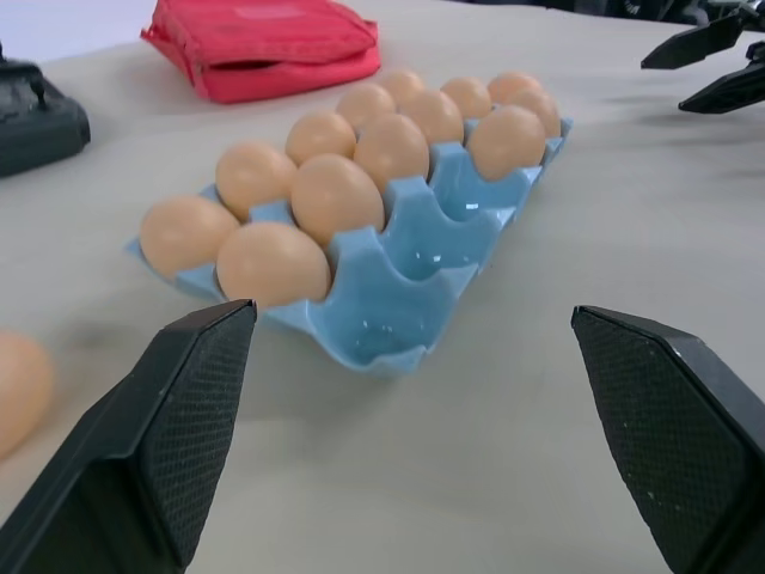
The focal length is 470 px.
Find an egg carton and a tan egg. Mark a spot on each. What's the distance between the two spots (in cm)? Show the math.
Egg carton: at (402, 278), depth ≈ 18.1 cm
Tan egg: at (184, 230), depth ≈ 18.3 cm
Difference across the image ≈ 8.6 cm
Depth difference = 18.3 - 18.1 = 0.2 cm
Total distance = sqrt(difference across the image^2 + depth difference^2) = sqrt(8.6^2 + 0.2^2) = 8.6 cm
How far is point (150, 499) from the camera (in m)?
0.058
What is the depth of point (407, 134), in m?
0.224
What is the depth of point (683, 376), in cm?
6.7
